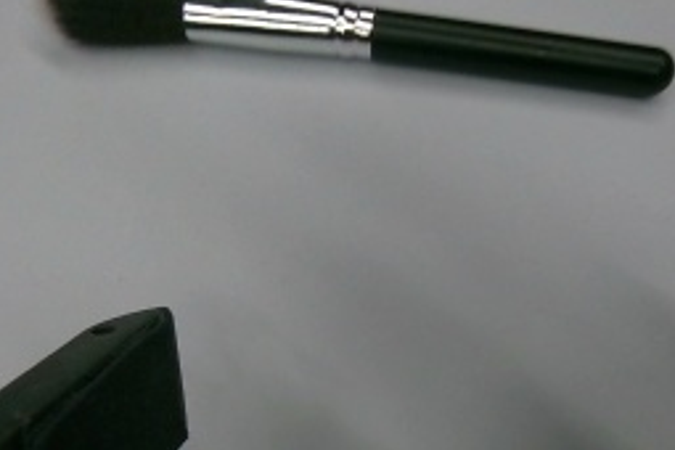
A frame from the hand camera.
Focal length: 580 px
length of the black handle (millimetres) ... 73
